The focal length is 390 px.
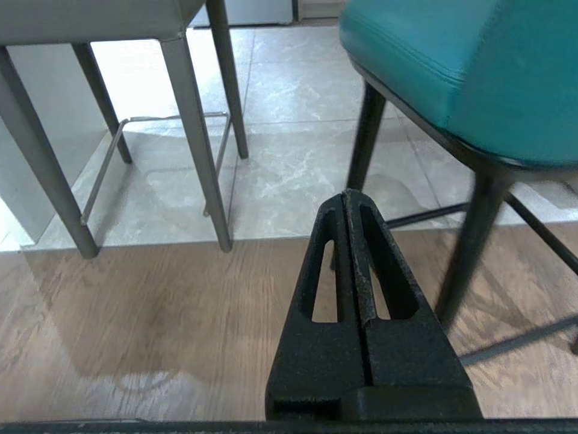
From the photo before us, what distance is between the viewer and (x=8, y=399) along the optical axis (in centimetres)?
75.5

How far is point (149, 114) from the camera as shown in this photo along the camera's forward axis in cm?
153.7

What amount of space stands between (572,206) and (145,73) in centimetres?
175.7

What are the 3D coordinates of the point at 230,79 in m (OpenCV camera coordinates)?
(-0.159, -0.378, 1.085)

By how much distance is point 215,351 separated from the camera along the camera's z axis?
0.797m

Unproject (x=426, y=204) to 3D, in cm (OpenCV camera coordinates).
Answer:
(38.9, -3.5, 107.4)

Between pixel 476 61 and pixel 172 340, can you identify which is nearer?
pixel 476 61

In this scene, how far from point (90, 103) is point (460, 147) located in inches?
52.02

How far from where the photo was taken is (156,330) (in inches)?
33.04

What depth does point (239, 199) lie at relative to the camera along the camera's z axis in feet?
3.726

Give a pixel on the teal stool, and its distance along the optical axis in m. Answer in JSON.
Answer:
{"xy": [529, 71], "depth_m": 0.274}

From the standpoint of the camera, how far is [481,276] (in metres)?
0.888

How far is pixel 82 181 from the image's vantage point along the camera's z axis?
1.237 metres

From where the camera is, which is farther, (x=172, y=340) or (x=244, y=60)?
(x=244, y=60)

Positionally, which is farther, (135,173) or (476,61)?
(135,173)

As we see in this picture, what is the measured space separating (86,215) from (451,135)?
33.58 inches

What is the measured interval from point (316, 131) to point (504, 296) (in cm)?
82.6

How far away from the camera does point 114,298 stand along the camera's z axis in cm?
90.5
